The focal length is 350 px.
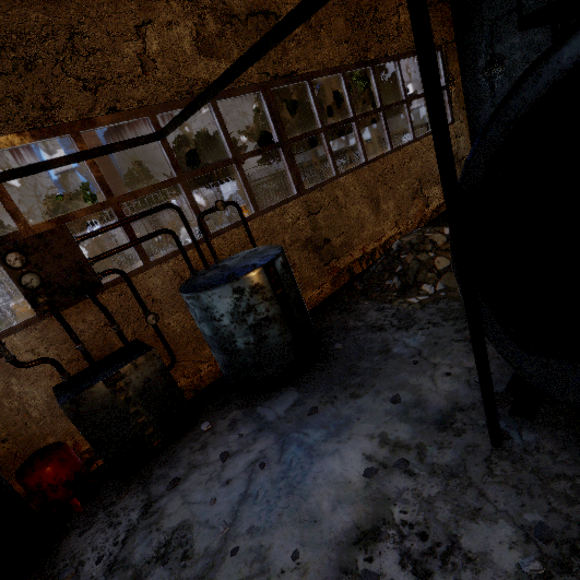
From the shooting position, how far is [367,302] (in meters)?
8.01

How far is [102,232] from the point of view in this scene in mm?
5811

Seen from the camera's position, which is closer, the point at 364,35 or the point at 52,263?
the point at 52,263

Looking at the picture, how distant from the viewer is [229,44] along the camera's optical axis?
7.30m

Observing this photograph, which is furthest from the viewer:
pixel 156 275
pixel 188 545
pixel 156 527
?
pixel 156 275

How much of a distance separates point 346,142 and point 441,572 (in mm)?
22748

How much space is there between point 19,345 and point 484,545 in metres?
6.41

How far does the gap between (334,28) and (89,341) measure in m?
9.12

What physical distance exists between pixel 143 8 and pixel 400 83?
24.8ft

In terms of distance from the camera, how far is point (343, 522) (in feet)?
11.5

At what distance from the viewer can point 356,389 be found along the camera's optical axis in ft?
17.6

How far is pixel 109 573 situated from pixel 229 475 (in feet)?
5.39

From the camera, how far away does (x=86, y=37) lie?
230 inches

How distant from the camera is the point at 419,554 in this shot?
2967mm

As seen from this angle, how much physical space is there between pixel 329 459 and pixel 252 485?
3.43 feet

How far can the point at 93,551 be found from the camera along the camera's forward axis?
4414mm

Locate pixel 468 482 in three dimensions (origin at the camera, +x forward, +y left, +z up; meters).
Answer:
(3.39, -1.83, -1.97)

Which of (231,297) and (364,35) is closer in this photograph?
(231,297)

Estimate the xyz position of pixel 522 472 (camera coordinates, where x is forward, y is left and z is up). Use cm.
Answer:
(327, -232, -181)

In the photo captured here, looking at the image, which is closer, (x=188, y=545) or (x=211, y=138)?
(x=188, y=545)

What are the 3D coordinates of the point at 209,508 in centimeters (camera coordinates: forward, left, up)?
(433, 101, -276)

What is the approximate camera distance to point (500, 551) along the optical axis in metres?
2.76

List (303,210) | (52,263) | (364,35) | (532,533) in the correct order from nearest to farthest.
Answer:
(532,533) → (52,263) → (303,210) → (364,35)
